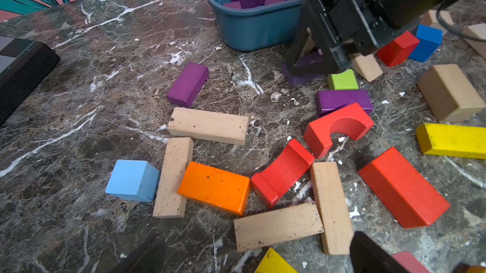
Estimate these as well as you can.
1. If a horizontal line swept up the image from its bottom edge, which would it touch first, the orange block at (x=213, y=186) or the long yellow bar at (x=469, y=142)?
the orange block
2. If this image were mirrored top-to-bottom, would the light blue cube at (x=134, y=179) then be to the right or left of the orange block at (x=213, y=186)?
left
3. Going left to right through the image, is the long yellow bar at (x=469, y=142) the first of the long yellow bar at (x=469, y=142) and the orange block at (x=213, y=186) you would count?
no
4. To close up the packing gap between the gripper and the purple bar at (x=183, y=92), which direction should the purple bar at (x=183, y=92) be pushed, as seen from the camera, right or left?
right
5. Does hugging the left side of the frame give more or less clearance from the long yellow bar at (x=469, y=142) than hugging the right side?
more
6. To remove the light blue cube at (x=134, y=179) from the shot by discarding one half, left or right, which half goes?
left
